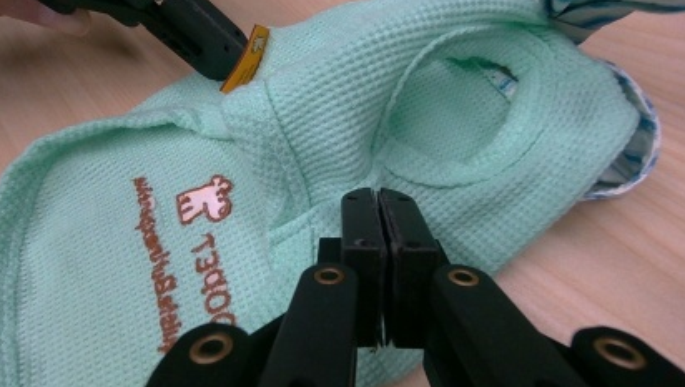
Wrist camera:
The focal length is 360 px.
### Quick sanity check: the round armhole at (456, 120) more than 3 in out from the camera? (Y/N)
Y

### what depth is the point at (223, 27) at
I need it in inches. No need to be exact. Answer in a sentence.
I'd estimate 6 in.

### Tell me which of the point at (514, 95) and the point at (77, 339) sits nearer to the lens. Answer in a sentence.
That would be the point at (77, 339).

